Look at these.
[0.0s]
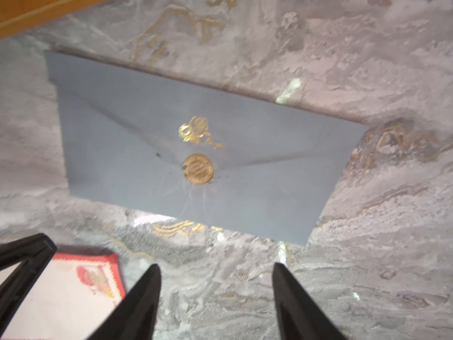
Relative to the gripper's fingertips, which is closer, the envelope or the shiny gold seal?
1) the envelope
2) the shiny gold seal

2)

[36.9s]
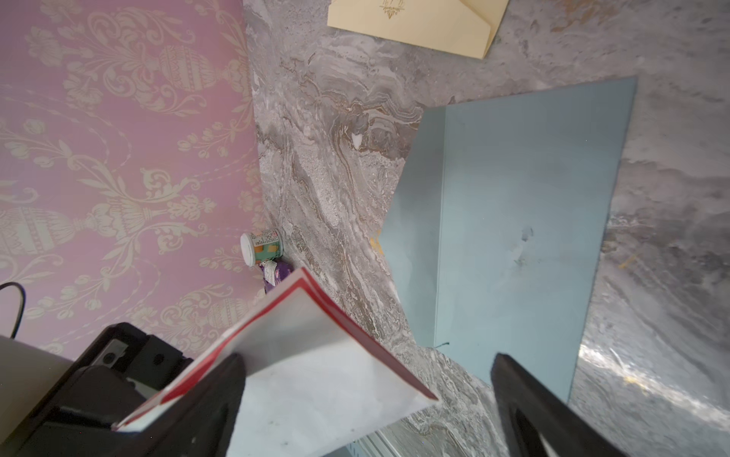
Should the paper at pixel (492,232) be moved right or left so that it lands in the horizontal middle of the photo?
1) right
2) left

2)

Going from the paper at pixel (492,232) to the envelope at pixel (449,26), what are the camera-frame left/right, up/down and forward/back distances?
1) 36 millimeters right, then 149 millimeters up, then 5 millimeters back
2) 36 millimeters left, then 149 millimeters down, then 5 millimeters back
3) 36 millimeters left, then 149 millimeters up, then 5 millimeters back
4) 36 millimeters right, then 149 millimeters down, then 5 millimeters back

3)

